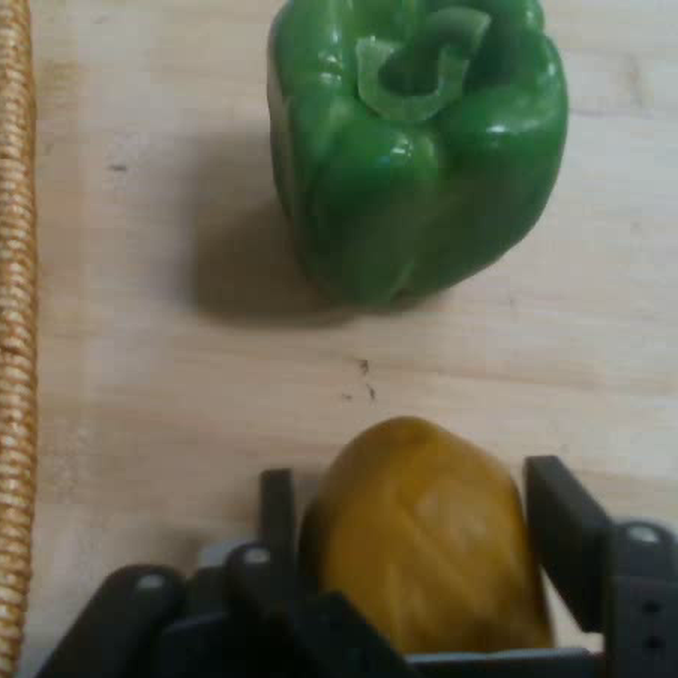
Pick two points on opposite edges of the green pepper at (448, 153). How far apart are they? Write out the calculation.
Physical size: about 7.2 cm
Endpoints: (272, 153), (563, 153)
Size in the image = 563 - 272 = 291 px
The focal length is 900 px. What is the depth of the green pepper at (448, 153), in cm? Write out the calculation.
Distance from the camera = focal length * physical size / size in the image = 900 * 7.2 / 291 = 22.3 cm
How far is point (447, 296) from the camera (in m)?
0.270
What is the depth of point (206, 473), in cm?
24.7
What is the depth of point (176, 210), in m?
0.277
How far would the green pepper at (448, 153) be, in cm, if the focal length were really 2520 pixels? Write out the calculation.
Distance from the camera = focal length * physical size / size in the image = 2520 * 7.2 / 291 = 62.4 cm
